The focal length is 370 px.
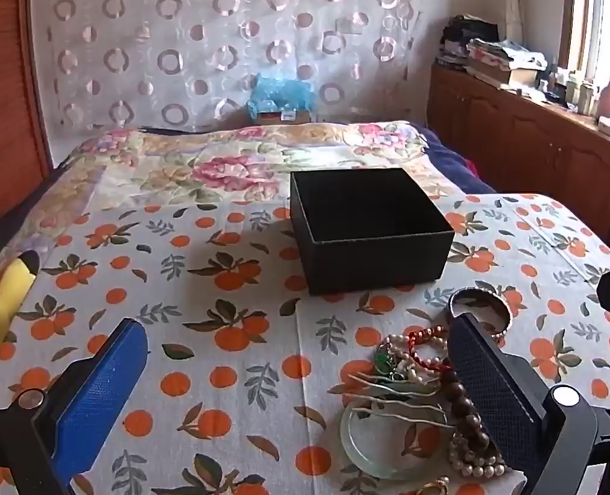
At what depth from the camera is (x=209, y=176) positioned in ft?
3.730

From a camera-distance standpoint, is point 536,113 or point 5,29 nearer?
point 5,29

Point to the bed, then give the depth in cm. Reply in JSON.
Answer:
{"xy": [238, 154], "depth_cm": 128.8}

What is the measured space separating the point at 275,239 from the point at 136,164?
1025 millimetres

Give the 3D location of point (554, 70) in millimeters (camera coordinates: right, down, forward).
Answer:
(1362, -920, 1502)

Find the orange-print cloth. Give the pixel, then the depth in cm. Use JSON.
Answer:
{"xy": [238, 468], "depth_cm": 19.4}

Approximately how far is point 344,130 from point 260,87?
815mm

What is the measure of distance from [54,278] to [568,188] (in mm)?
1674

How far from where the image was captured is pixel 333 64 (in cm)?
200.0

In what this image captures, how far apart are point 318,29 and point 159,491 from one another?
7.241 feet

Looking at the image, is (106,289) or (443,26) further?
(443,26)

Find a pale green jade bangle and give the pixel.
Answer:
(389,438)

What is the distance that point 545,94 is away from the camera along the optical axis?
146.1 cm

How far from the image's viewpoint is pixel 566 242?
1.286ft

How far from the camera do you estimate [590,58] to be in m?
1.395

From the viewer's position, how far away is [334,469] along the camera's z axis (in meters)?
0.197

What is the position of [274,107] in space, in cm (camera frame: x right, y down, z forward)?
(-16.6, -77.3, 194.3)

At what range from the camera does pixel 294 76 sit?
2.030m

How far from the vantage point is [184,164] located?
123.1 centimetres

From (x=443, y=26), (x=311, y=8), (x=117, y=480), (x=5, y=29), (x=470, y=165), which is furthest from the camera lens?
(x=443, y=26)
